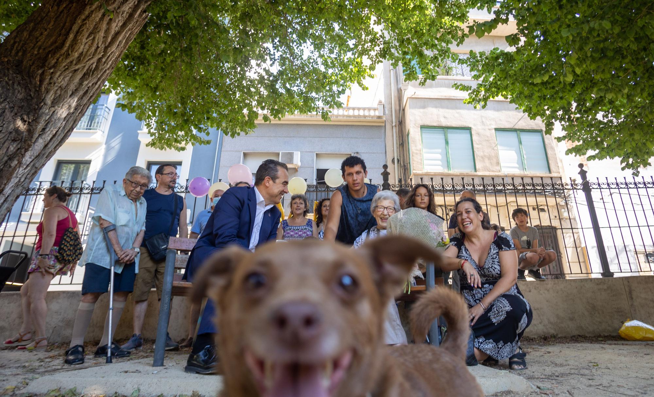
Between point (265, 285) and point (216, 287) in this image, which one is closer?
point (265, 285)

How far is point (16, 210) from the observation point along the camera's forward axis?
15531 millimetres

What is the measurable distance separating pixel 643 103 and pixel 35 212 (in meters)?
20.2

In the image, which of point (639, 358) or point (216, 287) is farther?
point (639, 358)

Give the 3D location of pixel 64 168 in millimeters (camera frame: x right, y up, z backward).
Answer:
(-12385, 1395, -17000)

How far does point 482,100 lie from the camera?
8.51 m

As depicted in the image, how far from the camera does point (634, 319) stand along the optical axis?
643cm

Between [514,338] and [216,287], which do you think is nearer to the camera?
[216,287]

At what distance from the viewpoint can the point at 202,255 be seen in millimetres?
3580

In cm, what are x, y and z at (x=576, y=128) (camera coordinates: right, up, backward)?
(543, 153, -787)

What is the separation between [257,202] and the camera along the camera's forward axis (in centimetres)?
397

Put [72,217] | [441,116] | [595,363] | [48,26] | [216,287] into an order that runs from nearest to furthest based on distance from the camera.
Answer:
[216,287] < [48,26] < [595,363] < [72,217] < [441,116]

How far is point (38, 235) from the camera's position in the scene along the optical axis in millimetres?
5512

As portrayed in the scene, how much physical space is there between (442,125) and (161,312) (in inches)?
554

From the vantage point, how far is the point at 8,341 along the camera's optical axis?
526 cm

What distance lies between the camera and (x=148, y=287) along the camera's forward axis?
199 inches

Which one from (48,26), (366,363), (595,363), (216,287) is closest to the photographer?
(366,363)

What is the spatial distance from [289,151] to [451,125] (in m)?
7.17

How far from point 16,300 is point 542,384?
7.49 meters

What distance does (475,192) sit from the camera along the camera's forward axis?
10062mm

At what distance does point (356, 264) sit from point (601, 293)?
7482 mm

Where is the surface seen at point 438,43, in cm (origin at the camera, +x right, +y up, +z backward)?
(230, 321, -747)

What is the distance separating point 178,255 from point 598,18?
647 cm
